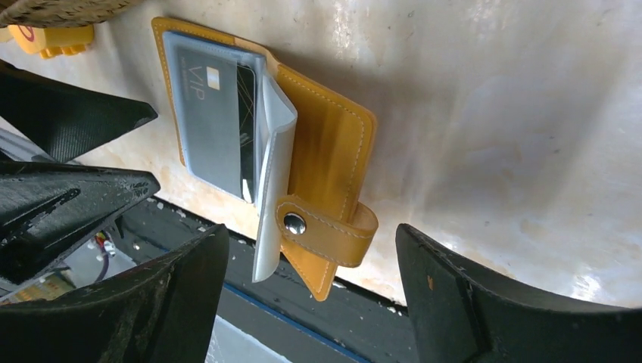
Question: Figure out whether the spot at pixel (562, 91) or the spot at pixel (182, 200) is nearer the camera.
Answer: spot at pixel (562, 91)

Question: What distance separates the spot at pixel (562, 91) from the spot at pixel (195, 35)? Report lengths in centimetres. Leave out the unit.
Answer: 16.6

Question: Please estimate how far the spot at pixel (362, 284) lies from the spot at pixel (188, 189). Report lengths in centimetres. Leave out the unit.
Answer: 15.8

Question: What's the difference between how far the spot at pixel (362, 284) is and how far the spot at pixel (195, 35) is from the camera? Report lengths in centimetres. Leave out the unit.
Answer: 2.8

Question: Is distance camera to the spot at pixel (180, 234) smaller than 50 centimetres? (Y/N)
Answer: Y

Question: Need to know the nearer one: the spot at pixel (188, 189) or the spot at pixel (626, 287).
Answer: spot at pixel (626, 287)

